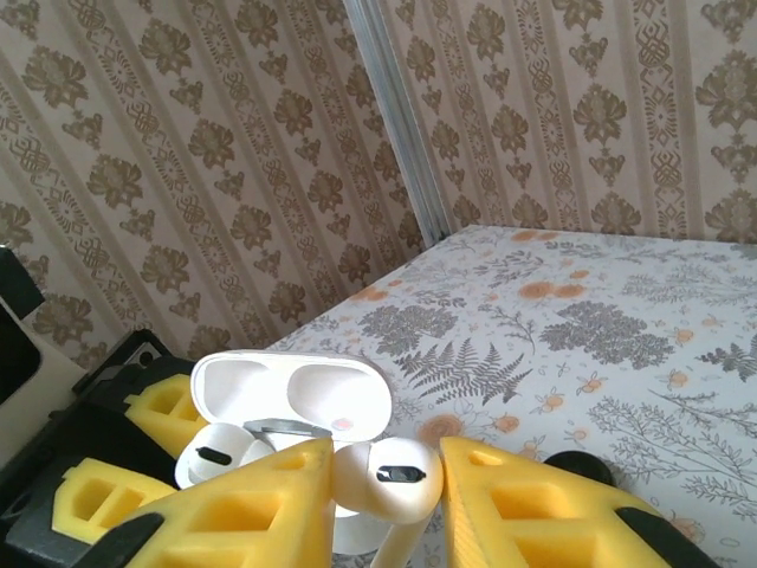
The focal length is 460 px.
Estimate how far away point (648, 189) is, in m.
0.55
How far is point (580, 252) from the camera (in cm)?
60.2
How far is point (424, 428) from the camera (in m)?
0.41
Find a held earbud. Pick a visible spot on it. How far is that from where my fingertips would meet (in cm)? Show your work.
Where the fingertips would meet: at (387, 459), depth ≈ 9.3 cm
Held earbud: at (388, 475), depth ≈ 8.2 cm
Ahead = object depth − fingertip depth = 8.2 − 9.3 = -1.1 cm
Right of the fingertips ≈ 0.0 cm
Down from the fingertips ≈ -0.2 cm
Straight-line distance = √(ahead² + right² + down²) = √((-1.1)² + 0.0² + (-0.2)²) = 1.1 cm
